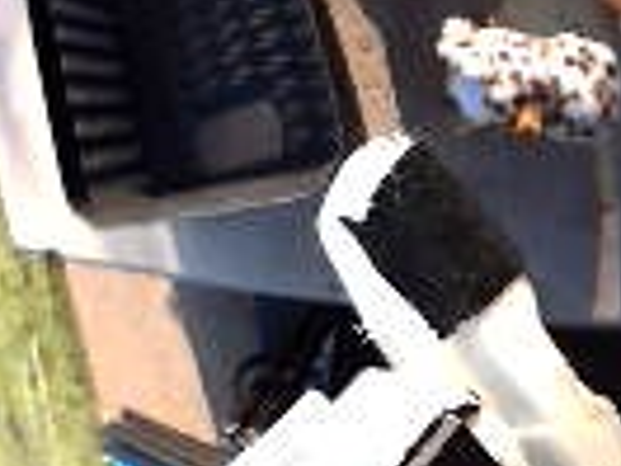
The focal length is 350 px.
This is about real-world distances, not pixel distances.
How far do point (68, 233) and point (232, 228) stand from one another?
33.9 cm

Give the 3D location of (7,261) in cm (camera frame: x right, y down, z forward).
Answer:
(-163.2, 17.2, 147.8)

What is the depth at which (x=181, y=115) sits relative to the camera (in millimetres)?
408

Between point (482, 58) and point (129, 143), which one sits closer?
point (482, 58)

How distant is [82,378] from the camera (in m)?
1.55

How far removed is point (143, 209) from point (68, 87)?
173mm

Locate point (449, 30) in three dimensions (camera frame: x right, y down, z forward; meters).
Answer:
(0.121, -0.155, 0.267)

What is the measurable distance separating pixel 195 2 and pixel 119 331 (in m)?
1.42

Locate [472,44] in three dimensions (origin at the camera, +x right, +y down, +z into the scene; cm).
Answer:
(13.7, -14.1, 26.3)

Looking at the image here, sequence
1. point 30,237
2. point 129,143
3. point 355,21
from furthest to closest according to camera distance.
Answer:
point 30,237
point 129,143
point 355,21

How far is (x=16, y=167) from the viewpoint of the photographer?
52.4cm

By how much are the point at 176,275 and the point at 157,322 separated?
3.024 ft

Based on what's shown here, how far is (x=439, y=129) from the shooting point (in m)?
0.36

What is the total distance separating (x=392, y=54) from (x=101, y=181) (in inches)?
13.69

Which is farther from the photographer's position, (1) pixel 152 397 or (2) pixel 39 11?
(1) pixel 152 397

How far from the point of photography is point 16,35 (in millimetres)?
439

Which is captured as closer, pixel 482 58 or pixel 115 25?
pixel 482 58

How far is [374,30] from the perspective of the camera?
1.116 ft

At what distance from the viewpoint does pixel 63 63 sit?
31.3cm

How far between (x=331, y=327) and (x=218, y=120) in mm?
371

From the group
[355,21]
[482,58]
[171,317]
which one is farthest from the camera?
[171,317]

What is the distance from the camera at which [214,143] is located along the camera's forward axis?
40.8cm

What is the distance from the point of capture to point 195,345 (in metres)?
1.26
